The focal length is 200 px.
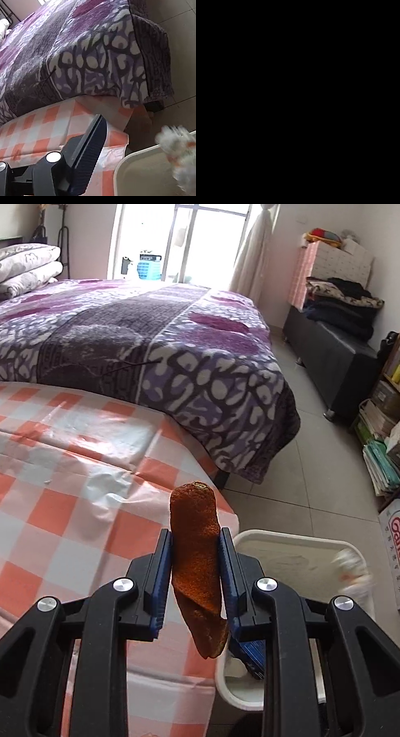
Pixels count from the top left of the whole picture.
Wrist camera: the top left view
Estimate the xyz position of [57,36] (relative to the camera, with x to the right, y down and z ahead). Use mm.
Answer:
(-150, -208, 676)

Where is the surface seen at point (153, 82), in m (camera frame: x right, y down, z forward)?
(0.143, -0.040, 0.498)

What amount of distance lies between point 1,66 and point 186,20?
3.499ft

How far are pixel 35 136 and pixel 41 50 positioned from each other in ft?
1.02

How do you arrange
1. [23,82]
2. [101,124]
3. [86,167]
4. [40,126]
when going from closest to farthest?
[86,167]
[101,124]
[40,126]
[23,82]

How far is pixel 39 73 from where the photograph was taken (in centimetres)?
59.9

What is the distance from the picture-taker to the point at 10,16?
8.372ft

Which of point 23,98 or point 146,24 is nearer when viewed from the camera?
point 146,24

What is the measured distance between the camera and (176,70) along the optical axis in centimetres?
73.0

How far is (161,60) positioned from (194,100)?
8.29 inches

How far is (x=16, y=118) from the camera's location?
0.70 m

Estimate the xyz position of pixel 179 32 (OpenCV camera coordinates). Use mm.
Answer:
(385, -318, 864)

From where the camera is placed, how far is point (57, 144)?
45.9 centimetres

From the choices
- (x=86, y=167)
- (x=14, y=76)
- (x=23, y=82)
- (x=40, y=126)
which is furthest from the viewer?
(x=14, y=76)

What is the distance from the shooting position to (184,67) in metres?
0.71

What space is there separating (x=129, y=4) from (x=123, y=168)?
18.16 inches

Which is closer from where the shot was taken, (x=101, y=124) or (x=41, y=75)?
(x=101, y=124)

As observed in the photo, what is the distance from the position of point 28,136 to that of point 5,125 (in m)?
0.25

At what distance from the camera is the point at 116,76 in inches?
18.76

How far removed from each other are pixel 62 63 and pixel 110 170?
331 millimetres

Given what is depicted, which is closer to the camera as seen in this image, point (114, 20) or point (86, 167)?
point (86, 167)

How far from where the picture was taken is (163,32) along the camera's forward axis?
0.47m

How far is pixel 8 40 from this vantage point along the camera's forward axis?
1689 millimetres
